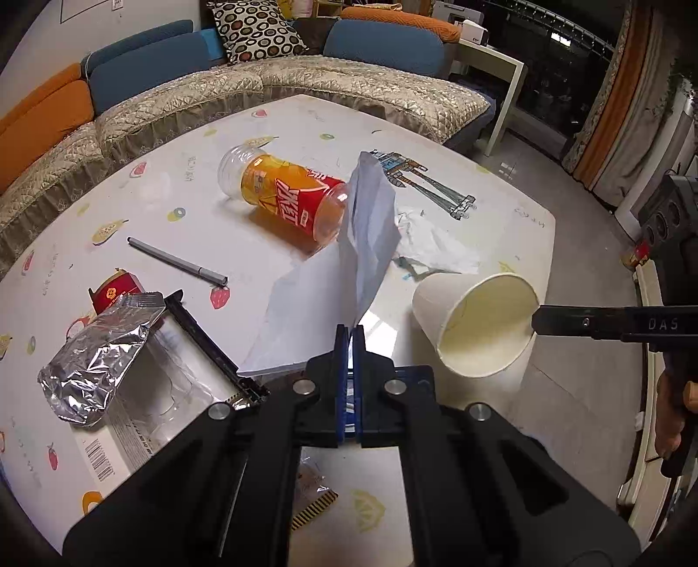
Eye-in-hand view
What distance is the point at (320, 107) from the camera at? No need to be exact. around 0.54 m
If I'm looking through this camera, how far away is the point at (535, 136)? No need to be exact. around 2.30 m
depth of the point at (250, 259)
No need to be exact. around 0.26 m
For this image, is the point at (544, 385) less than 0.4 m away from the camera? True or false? false
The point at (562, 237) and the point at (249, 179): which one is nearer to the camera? the point at (249, 179)
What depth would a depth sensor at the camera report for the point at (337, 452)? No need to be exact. around 0.16 m
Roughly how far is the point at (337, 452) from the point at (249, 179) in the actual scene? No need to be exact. around 0.26 m
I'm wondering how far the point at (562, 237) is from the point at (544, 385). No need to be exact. around 0.92 m
